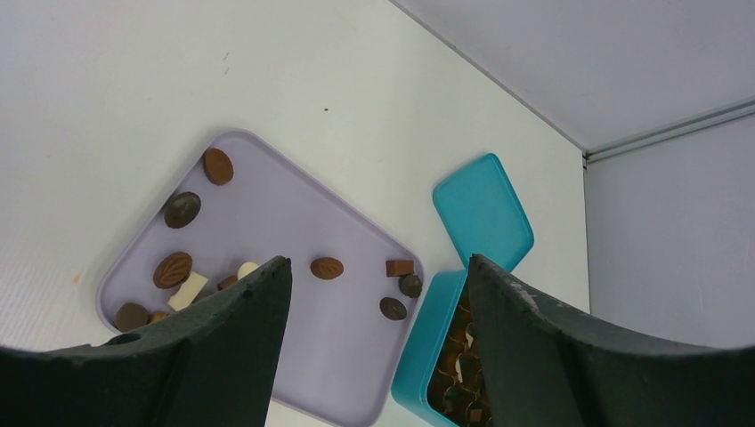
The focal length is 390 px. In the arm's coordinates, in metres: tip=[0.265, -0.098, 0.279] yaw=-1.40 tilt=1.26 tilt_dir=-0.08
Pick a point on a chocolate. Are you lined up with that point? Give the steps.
Chocolate: at (184, 204)
Going straight down, the gripper lands at: (205, 302)
Error right in the image ≈ -0.032 m
Error up in the image ≈ 0.084 m
Image right, in the arm's axes = (cos(yaw), sin(yaw)) = (cos(-1.40), sin(-1.40)) = (0.170, -0.985)
Image up, in the arm's axes = (-sin(yaw), cos(yaw)) = (0.985, 0.170)
Move = error right * image right + error up * image up = -0.032 * (0.170, -0.985) + 0.084 * (0.985, 0.170) = (0.077, 0.046) m
New position = tip + move = (0.265, -0.098) + (0.077, 0.046) = (0.342, -0.052) m
Distance to move = sqrt(0.077^2 + 0.046^2) = 0.090 m
Lined up (within 0.02 m)? 0.090 >= 0.02, so no
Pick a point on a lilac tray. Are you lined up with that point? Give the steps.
Lilac tray: at (271, 215)
Going straight down, the gripper lands at: (205, 302)
Error right in the image ≈ 0.054 m
Error up in the image ≈ 0.092 m
Image right, in the arm's axes = (cos(yaw), sin(yaw)) = (cos(-1.40), sin(-1.40)) = (0.170, -0.985)
Image up, in the arm's axes = (-sin(yaw), cos(yaw)) = (0.985, 0.170)
Move = error right * image right + error up * image up = 0.054 * (0.170, -0.985) + 0.092 * (0.985, 0.170) = (0.100, -0.038) m
New position = tip + move = (0.265, -0.098) + (0.100, -0.038) = (0.365, -0.136) m
Distance to move = sqrt(0.100^2 + (-0.038)^2) = 0.107 m
Lined up (within 0.02 m)? 0.107 >= 0.02, so no
